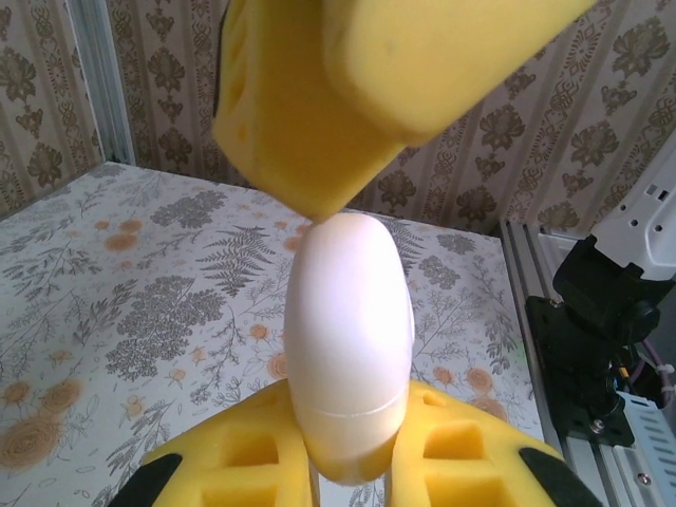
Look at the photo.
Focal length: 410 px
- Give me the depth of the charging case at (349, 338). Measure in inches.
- approximately 2.3 in
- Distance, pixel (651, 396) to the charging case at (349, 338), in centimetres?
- approximately 53.1 cm
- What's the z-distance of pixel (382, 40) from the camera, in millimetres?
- approximately 43 mm
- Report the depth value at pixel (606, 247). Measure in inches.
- approximately 14.6 in
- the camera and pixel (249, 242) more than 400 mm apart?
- yes
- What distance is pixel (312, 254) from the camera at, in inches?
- approximately 2.7 in
